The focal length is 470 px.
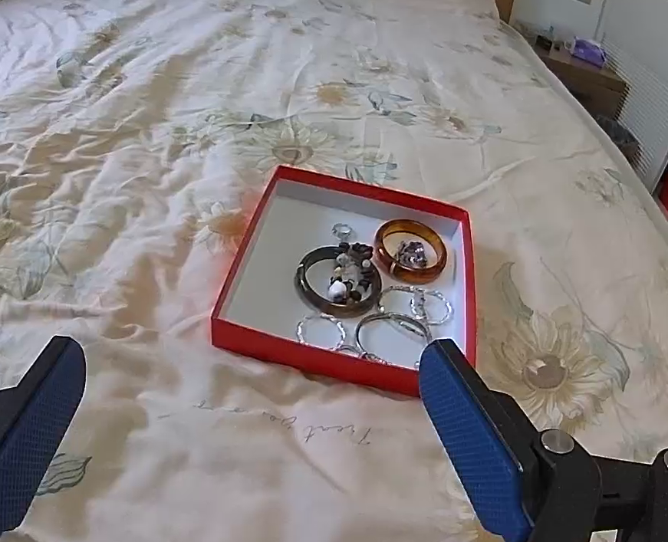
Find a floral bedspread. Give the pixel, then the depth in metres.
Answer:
(119, 122), 0.543 metres

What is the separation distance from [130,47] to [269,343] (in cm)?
71.7

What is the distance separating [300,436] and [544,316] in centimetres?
26.8

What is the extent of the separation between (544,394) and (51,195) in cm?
53.7

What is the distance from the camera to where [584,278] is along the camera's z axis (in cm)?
47.7

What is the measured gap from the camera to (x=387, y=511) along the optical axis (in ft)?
0.92

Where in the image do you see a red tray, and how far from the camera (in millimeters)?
(241, 298), 402 millimeters

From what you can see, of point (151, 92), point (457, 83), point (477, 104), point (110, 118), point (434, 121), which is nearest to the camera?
point (110, 118)

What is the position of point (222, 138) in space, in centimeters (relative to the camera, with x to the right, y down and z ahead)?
(-13.7, -16.5, 56.4)

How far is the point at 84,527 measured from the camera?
235 mm

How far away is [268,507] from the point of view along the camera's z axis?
271 mm

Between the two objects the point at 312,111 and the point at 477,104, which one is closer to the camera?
the point at 312,111

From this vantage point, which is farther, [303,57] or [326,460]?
[303,57]

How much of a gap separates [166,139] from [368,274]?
1.042 ft

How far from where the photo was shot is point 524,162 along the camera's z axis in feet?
2.06

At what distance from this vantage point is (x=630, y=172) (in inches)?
32.62

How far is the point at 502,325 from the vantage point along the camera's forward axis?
16.93 inches

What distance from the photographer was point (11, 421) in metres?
0.07

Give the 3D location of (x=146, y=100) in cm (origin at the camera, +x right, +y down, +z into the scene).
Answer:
(-25.8, -23.8, 59.4)
